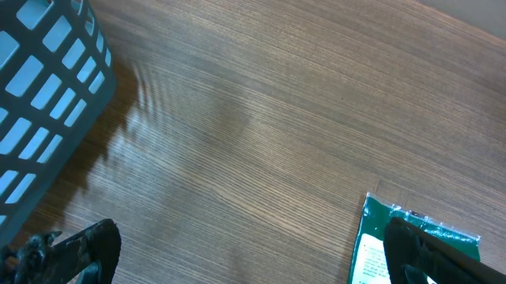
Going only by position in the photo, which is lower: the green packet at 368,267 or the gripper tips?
The green packet at 368,267
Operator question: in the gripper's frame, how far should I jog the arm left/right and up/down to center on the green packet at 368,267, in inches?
Right 4.6 in; down 6.1 in
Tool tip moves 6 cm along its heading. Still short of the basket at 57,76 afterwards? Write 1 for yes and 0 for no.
1
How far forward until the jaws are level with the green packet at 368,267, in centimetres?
Approx. 10.5 cm
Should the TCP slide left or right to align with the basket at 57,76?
Left
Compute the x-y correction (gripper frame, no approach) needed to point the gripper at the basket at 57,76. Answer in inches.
Left 5.6 in; up 1.3 in
